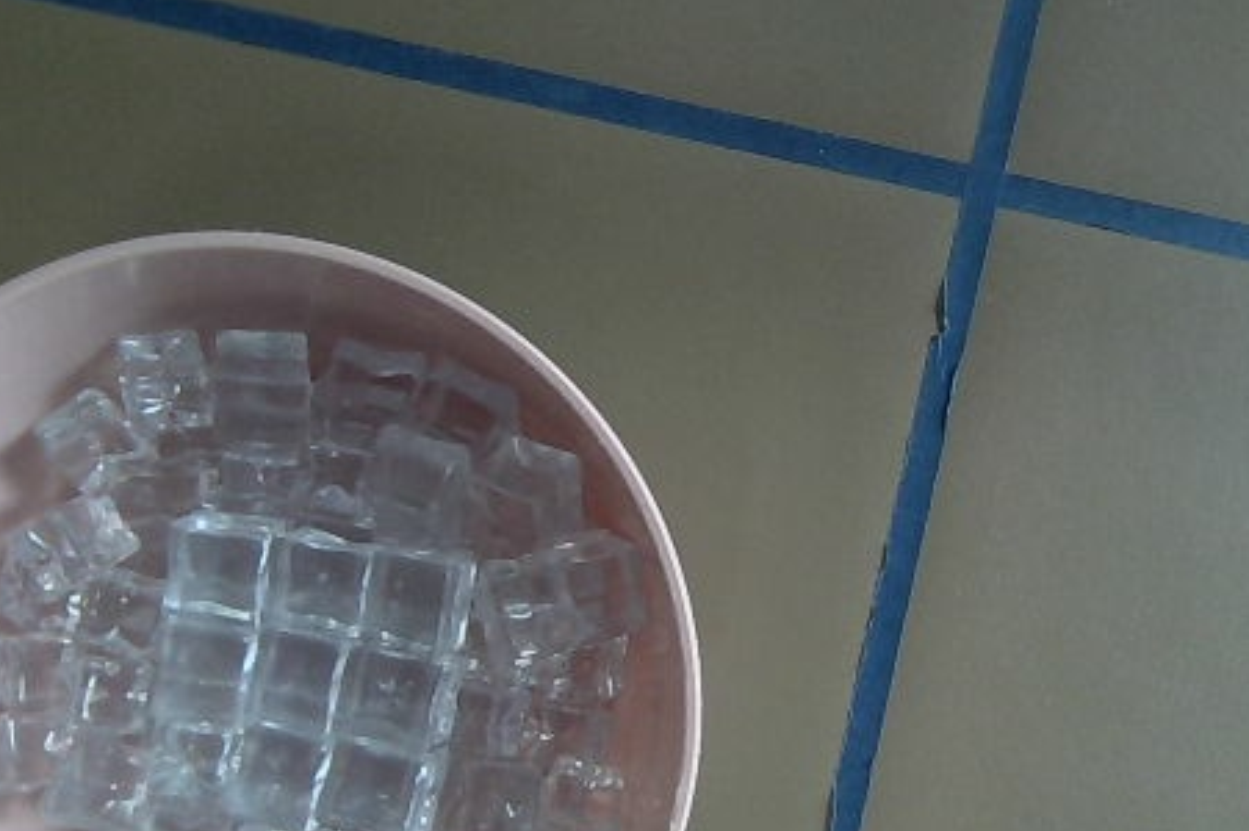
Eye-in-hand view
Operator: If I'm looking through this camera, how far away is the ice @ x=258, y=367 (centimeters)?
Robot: 31.9 centimeters
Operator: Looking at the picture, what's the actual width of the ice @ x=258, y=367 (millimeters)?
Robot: 23 millimeters
